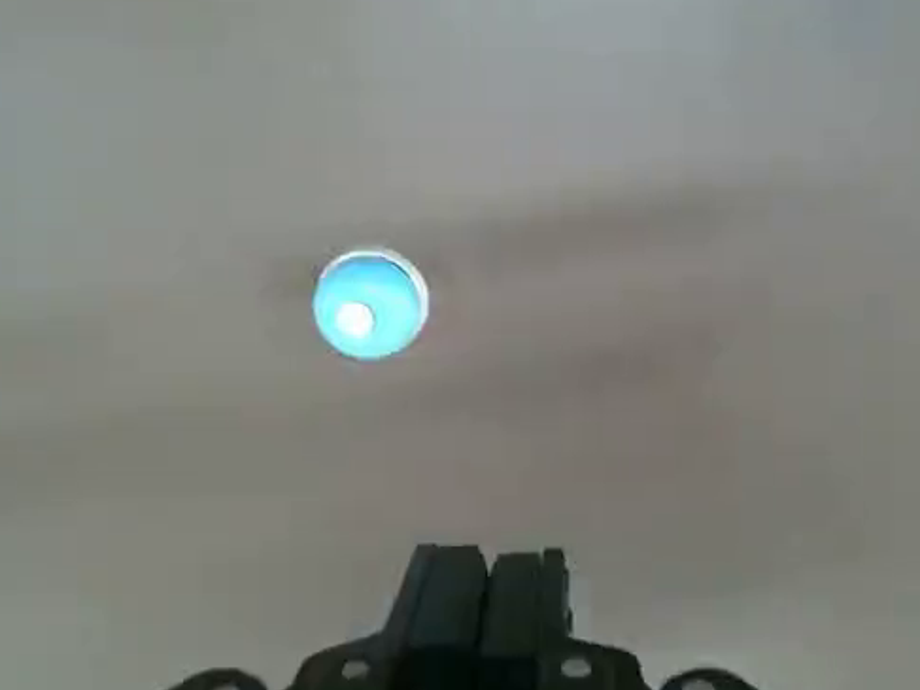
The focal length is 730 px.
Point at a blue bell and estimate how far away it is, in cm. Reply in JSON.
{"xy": [369, 297], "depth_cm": 39.5}
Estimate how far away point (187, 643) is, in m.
0.519
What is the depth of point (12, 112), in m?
0.398
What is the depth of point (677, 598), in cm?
49.1
